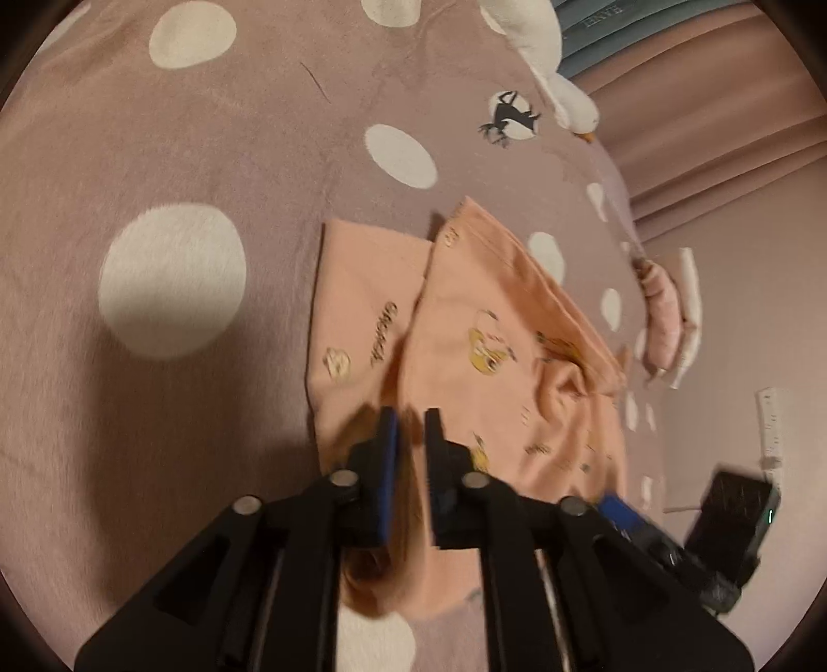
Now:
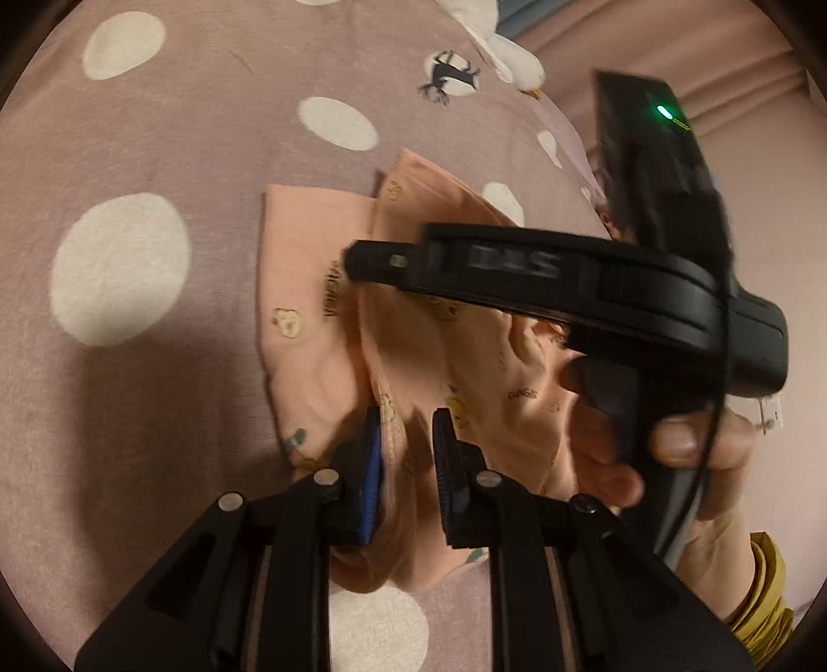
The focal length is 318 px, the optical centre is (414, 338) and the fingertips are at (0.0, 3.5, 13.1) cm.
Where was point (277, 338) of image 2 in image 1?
[325, 377]
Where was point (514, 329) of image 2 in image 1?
[541, 387]
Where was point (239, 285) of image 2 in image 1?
[292, 318]
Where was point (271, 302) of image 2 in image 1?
[322, 340]
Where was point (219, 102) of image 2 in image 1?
[286, 116]
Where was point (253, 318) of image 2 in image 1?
[303, 353]
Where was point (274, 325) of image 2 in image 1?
[323, 364]
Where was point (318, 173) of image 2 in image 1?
[377, 208]
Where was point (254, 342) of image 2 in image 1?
[302, 377]
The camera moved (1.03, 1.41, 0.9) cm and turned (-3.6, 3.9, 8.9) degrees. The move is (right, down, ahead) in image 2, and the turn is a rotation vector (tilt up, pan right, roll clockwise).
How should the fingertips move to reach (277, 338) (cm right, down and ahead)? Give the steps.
Same point in image 1: (325, 377)
Lens distortion: small
With the camera's turn undone = (325, 377) rotated by (3.6, -3.9, -8.9) degrees = (308, 373)
Disparity in y = 373 − 338 = 35 px
Pixels from centre = 373 − 338 = 35 px
Depth = (focal length × move down − pixels from centre × move ahead) ÷ disparity = (318 × 1.41 − 35 × 0.9) ÷ 35 = (448.38 − 31.5) ÷ 35 = 416.88 ÷ 35 = 11.9 cm
Right of the camera ≈ -5.5 cm
Down from the camera ≈ 0.0 cm
From the fingertips = (right, down, depth) − fingertips = (-5.5, 0.0, 11.9) − (0.0, 3.5, 13.1) = (-5.5, -3.5, -1.2) cm
Between the fingers? no
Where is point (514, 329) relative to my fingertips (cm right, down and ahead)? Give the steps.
Same point in image 1: (541, 387)
Lens distortion: too large to triangulate
Depth by eye ≈ 21.5 cm
Right of the camera ≈ 7.0 cm
Down from the camera ≈ -0.6 cm
From the fingertips = (right, down, depth) − fingertips = (7.0, -0.6, 21.5) − (0.0, 3.5, 13.1) = (7.0, -4.1, 8.4) cm
Between the fingers? no
